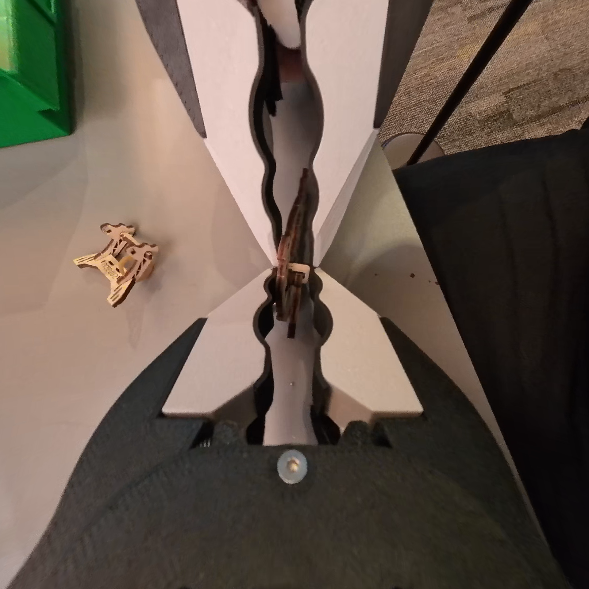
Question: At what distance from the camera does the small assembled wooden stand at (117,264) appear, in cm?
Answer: 16.7cm

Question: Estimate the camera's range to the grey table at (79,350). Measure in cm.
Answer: 17.6cm

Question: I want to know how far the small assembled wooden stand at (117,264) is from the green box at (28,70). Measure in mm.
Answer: 117mm

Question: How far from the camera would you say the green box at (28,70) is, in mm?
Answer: 143mm

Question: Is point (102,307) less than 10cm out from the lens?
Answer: No

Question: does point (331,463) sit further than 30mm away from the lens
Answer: Yes

